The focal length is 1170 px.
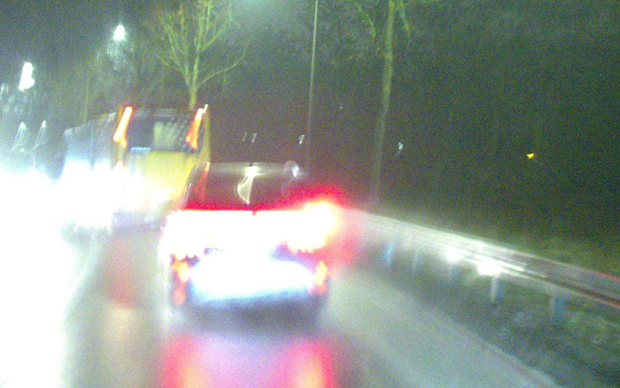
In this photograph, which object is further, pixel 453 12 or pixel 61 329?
pixel 453 12

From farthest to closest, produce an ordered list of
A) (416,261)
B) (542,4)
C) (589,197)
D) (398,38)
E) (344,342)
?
(542,4)
(589,197)
(398,38)
(416,261)
(344,342)

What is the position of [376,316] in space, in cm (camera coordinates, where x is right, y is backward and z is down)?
(65, -1149, 120)

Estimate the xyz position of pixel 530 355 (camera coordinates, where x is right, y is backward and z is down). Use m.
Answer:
(1.78, -9.46, 1.29)

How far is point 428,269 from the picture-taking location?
55.0 feet

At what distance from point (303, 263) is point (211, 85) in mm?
35804

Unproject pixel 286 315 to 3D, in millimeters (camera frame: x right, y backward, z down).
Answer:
(-232, -11533, 1188)

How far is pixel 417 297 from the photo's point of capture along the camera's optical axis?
45.4ft

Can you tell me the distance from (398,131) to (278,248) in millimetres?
12306

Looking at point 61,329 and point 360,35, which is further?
point 360,35

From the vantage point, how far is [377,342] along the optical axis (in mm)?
10906

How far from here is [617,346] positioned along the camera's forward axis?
32.5 ft

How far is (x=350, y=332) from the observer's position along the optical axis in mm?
11057

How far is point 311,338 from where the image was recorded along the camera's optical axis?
37.3 ft

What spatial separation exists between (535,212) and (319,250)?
2918cm

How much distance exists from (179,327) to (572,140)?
126 feet

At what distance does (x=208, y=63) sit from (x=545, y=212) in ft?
53.6

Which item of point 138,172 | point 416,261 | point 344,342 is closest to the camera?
point 344,342

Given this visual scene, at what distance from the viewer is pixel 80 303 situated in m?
13.8

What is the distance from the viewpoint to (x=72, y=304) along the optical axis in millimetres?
13555

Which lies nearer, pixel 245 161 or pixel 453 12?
pixel 245 161

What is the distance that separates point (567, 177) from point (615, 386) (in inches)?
1283

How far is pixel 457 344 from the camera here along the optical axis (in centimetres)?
1051
